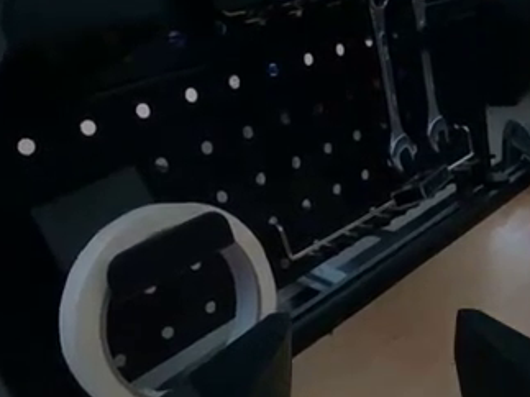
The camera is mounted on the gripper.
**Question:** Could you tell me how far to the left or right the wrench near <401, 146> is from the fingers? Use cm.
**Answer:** Right 5 cm.

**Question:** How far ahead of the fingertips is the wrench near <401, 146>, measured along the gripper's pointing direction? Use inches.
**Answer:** Around 13 in.

